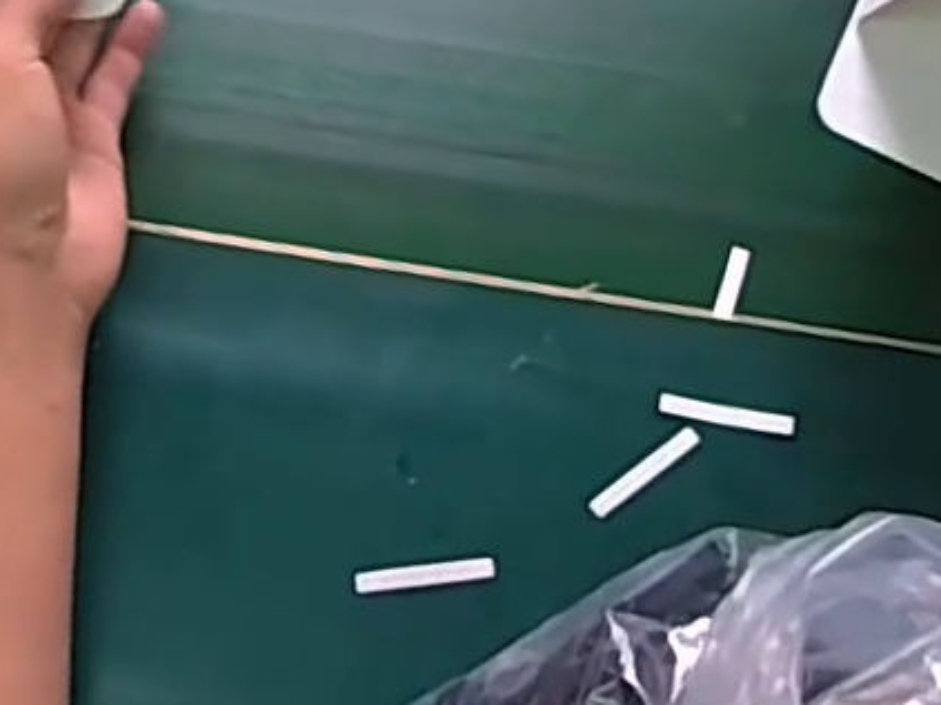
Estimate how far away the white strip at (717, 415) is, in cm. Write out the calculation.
Endpoints: (655, 404), (796, 429)
Physical size ≈ 5.0 cm
Size in pixels = sqrt((796 - 655)^2 + (429 - 404)^2) = 143 px
Focal length ≈ 1320 px
Distance = focal length * physical size / size in pixels = 1320 * 5.0 / 143 = 46.2 cm
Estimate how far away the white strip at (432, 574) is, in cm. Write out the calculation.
Endpoints: (353, 585), (496, 569)
Physical size ≈ 4.8 cm
Size in pixels = sqrt((496 - 353)^2 + (585 - 569)^2) = 144 px
Distance = focal length * physical size / size in pixels = 1320 * 4.8 / 144 = 44.0 cm
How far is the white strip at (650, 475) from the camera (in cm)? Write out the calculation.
Endpoints: (591, 516), (697, 431)
Physical size ≈ 4.6 cm
Size in pixels = sqrt((697 - 591)^2 + (516 - 431)^2) = 136 px
Distance = focal length * physical size / size in pixels = 1320 * 4.6 / 136 = 44.6 cm
